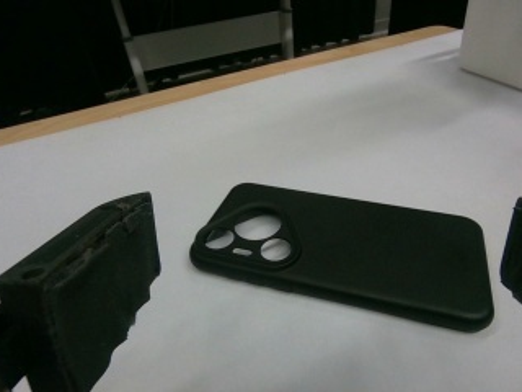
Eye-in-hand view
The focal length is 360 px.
[request] Along whichever side is longest, how long is the black phone case near (389, 258) in inches? Return JSON.
[reply] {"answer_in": 6.3}
[request] The black phone case near (389, 258) — depth in inches? Return JSON.
[reply] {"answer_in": 7.7}
